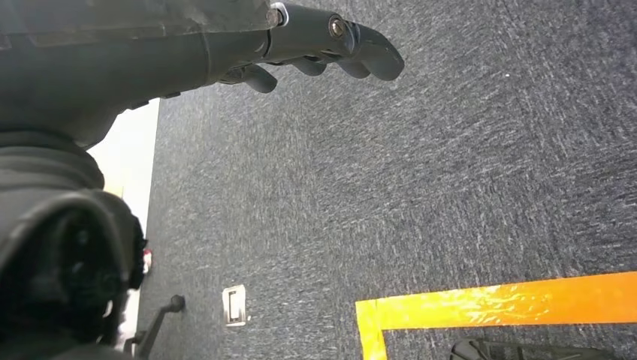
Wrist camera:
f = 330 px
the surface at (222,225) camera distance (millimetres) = 1159
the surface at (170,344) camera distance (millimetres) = 1289
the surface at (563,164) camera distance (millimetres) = 455
